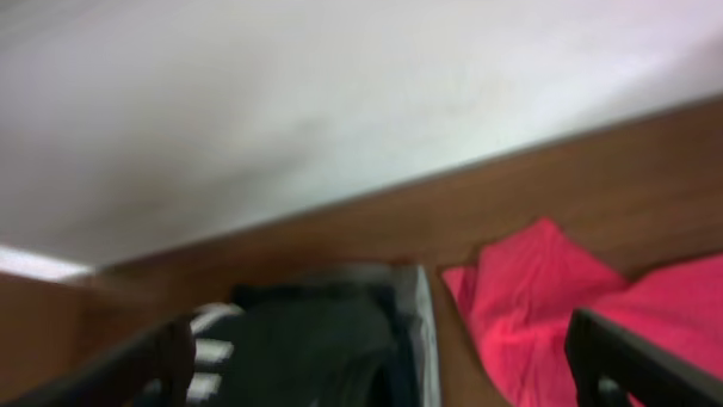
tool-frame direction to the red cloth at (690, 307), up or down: down
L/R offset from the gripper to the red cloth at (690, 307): right by 30 cm
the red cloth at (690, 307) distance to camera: 38 cm
